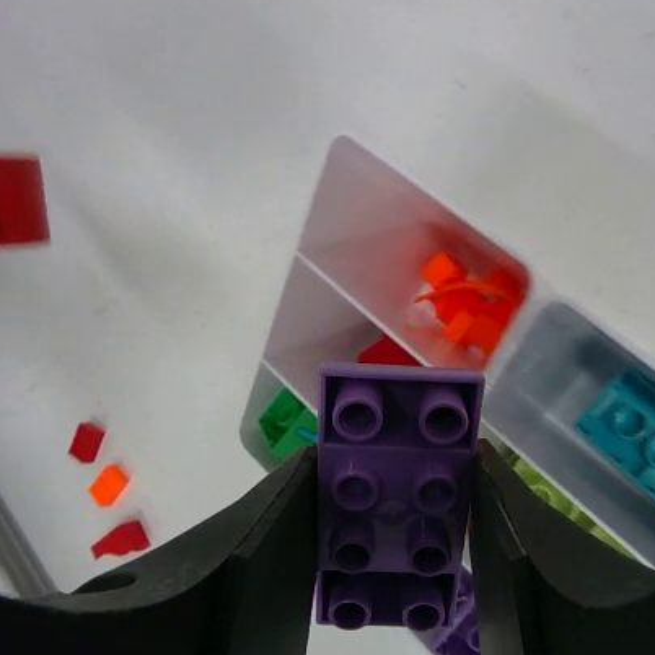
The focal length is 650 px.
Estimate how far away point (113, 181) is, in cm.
44.9
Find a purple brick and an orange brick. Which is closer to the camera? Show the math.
Purple brick: at (400, 424), depth ≈ 13.2 cm
Orange brick: at (113, 481), depth ≈ 42.1 cm
Compare the depths: 13.2 < 42.1
Closer: purple brick
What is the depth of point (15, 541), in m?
0.465
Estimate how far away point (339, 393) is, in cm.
12.9
